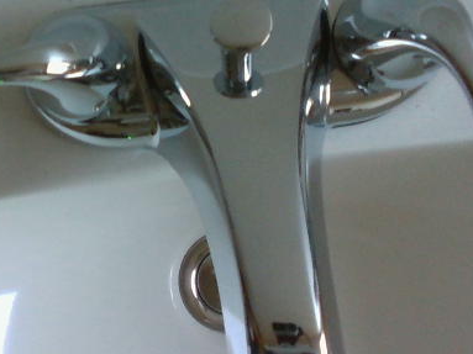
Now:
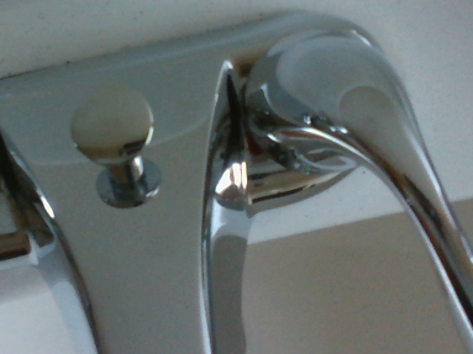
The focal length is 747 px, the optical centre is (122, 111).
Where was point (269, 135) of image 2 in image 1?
[352, 54]
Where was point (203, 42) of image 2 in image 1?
out of view
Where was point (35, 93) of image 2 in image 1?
[170, 8]
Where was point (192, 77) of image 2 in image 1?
[295, 5]
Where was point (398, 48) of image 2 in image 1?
hidden
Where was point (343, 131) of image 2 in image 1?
[422, 37]
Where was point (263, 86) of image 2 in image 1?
[349, 18]
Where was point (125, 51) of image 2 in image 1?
out of view
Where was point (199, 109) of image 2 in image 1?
[300, 27]
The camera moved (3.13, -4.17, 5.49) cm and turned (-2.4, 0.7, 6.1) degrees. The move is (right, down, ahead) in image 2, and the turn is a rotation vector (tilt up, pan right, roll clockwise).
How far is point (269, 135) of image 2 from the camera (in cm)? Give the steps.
Same point in image 1: (352, 54)
Lens distortion: small
With the camera's turn undone = (352, 54) rotated by (2.4, -0.7, -6.1) degrees = (334, -1)
Shift in y = -1 - 135 = -136 px
Pixels from centre = -1 - 111 = -112 px
Depth = (focal length × move down - pixels from centre × move ahead) / shift = (747 × (-4.17) - (-112) × 5.49) / (-136) = (-3114.99 - (-614.88)) / (-136) = -2500.11 / (-136) = 18.4 cm
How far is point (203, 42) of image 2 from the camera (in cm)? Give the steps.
Same point in image 1: out of view, so can't triangulate
Depth by eye ≈ 20.2 cm
